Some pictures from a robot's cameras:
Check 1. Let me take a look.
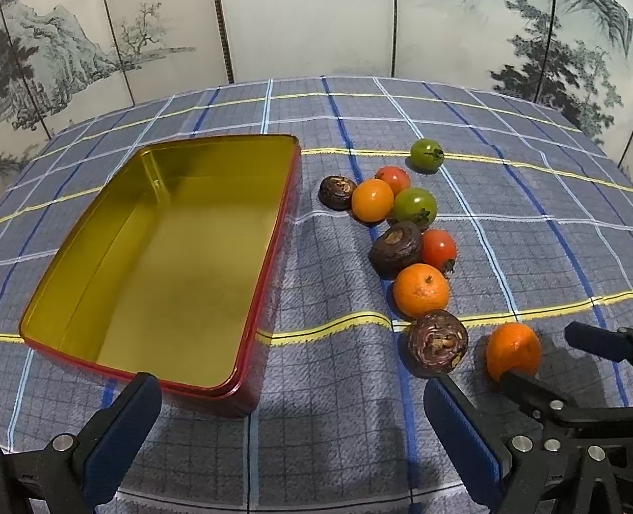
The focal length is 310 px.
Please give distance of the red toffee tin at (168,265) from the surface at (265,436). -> 15.9 centimetres.
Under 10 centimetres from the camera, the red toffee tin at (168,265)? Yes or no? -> No.
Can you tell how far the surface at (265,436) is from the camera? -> 15.4 centimetres.
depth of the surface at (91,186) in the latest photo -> 33.9 centimetres.
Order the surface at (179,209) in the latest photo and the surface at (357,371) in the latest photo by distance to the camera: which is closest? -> The surface at (357,371) in the latest photo.
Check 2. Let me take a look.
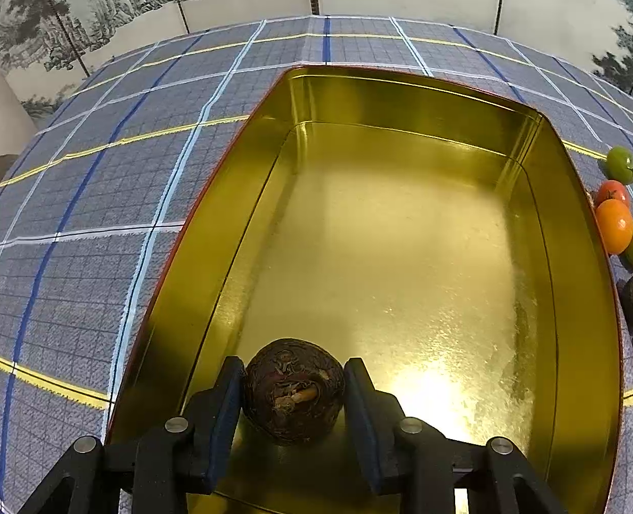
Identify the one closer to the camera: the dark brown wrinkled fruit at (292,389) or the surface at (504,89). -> The dark brown wrinkled fruit at (292,389).
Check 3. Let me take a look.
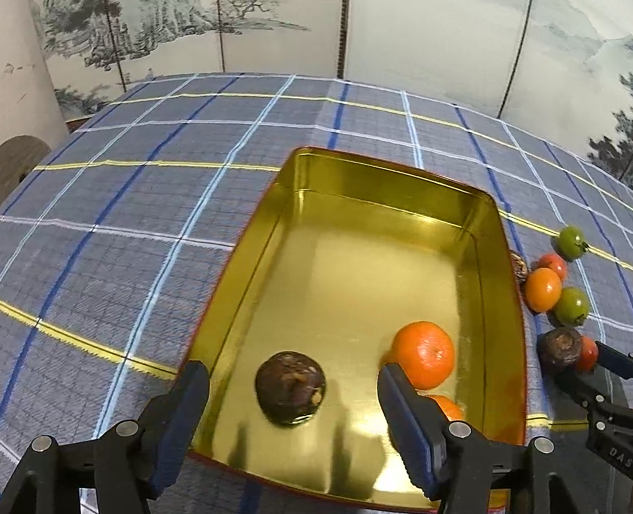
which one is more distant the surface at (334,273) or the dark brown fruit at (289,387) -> The surface at (334,273).
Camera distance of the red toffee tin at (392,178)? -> 25.9 centimetres.
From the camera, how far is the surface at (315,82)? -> 51.3 centimetres.
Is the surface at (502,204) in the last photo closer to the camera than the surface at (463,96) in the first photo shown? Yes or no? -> Yes.
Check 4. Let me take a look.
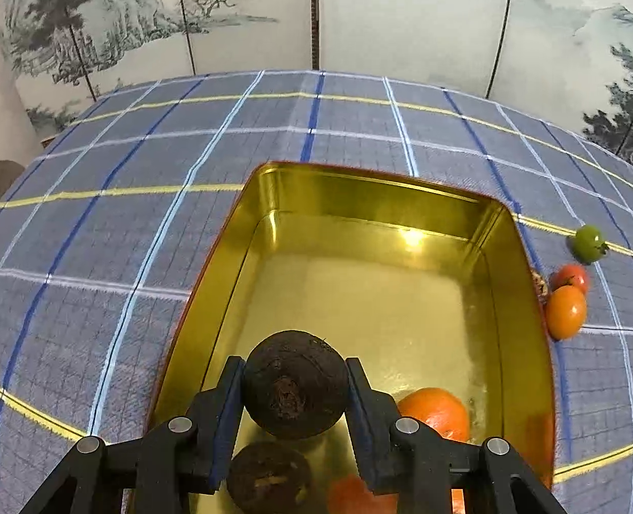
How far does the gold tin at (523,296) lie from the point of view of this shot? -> 15.4 centimetres.
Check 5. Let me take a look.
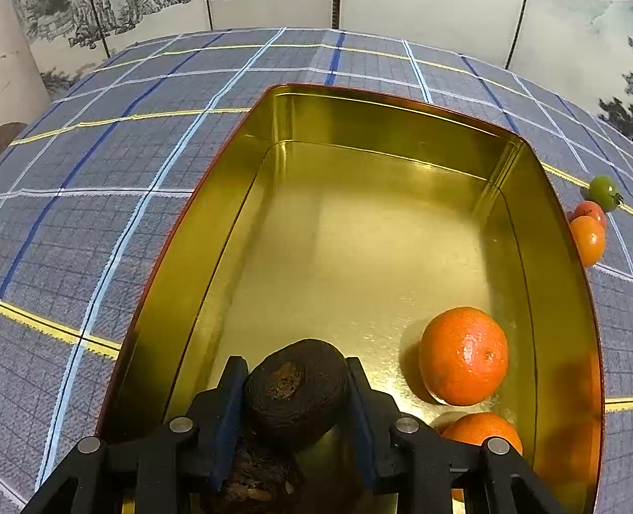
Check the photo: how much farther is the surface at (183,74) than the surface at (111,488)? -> 27.1 centimetres.
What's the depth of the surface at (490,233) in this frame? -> 18.1 centimetres.
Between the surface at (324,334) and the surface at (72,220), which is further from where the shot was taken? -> The surface at (72,220).
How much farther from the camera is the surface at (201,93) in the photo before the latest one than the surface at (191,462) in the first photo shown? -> 27.6 centimetres.
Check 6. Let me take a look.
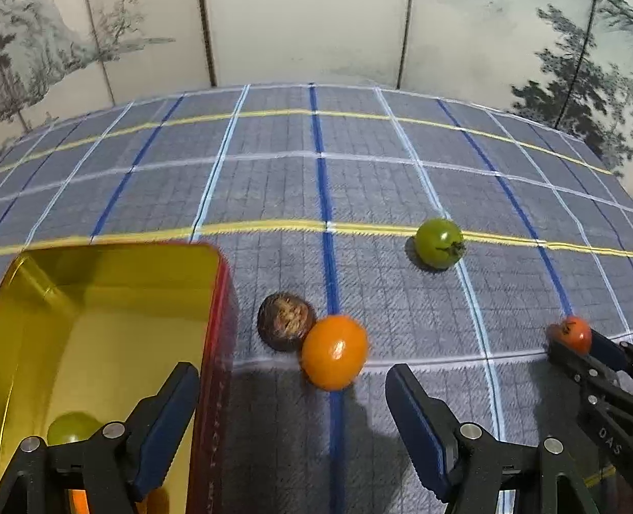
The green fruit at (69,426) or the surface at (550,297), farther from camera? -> The surface at (550,297).
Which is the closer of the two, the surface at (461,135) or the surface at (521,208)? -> The surface at (521,208).
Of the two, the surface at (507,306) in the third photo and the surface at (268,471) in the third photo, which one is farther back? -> The surface at (507,306) in the third photo.
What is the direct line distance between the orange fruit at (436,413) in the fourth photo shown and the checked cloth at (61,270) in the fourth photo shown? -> 29.0 centimetres.
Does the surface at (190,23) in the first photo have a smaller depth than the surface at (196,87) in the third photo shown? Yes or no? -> No.
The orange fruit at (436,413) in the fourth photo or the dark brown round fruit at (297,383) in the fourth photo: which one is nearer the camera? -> The dark brown round fruit.
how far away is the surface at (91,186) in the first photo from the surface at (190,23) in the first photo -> 72.8 centimetres.
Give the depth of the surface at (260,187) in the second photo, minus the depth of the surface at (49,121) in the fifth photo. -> -11.2 centimetres.
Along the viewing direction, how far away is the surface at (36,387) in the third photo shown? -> 14.5 centimetres.
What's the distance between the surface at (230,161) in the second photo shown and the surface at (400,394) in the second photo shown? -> 12.8 centimetres.
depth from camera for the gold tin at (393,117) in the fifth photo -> 18.9 centimetres.
